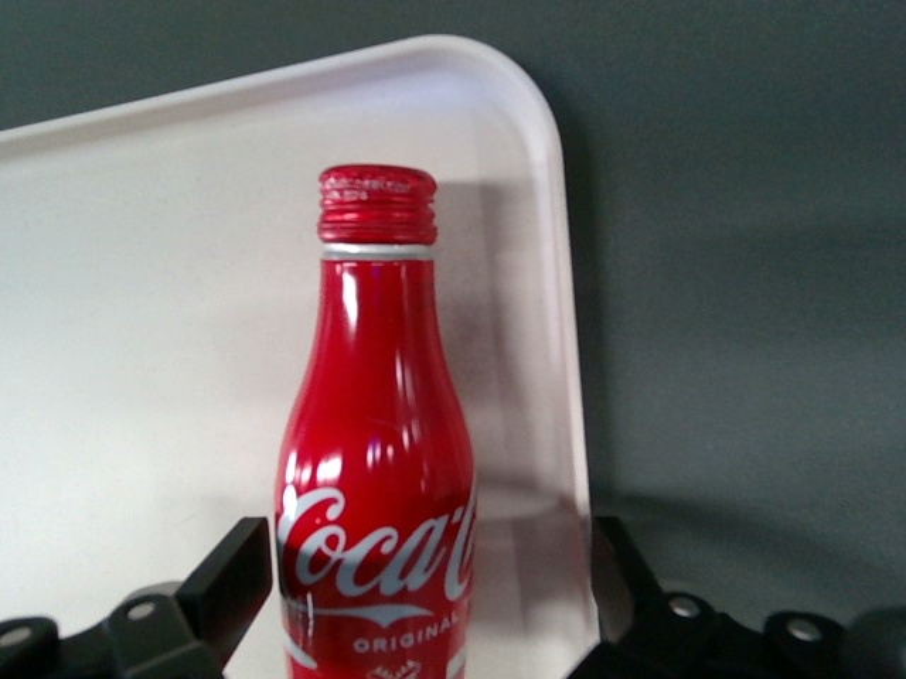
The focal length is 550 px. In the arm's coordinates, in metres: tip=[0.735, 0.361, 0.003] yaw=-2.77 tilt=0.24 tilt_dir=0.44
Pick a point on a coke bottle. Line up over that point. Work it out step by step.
Coke bottle: pixel (375, 474)
Going straight down, the gripper lands at: (425, 527)
Gap right in the image ≈ -0.002 m
Gap up in the image ≈ 0.027 m
Image right, in the arm's axes = (cos(yaw), sin(yaw)) = (cos(-2.77), sin(-2.77)) = (-0.932, -0.363)
Image up, in the arm's axes = (-sin(yaw), cos(yaw)) = (0.363, -0.932)
Move = gap right × image right + gap up × image up = -0.002 × (-0.932, -0.363) + 0.027 × (0.363, -0.932) = (0.012, -0.024) m
Goal = tip + move = (0.735, 0.361) + (0.012, -0.024) = (0.747, 0.337) m
Distance to move = √(0.012² + (-0.024)²) = 0.027 m
Already lined up (within 0.02 m)? 0.027 ≥ 0.02, so no
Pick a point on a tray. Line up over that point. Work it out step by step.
Tray: pixel (162, 248)
Going straight down, the gripper lands at: (425, 527)
Gap right in the image ≈ -0.099 m
Gap up in the image ≈ 0.082 m
Image right, in the arm's axes = (cos(yaw), sin(yaw)) = (cos(-2.77), sin(-2.77)) = (-0.932, -0.363)
Image up, in the arm's axes = (-sin(yaw), cos(yaw)) = (0.363, -0.932)
Move = gap right × image right + gap up × image up = -0.099 × (-0.932, -0.363) + 0.082 × (0.363, -0.932) = (0.122, -0.040) m
Goal = tip + move = (0.735, 0.361) + (0.122, -0.040) = (0.857, 0.321) m
Distance to move = √(0.122² + (-0.040)²) = 0.128 m
Already lined up (within 0.02 m)? 0.128 ≥ 0.02, so no
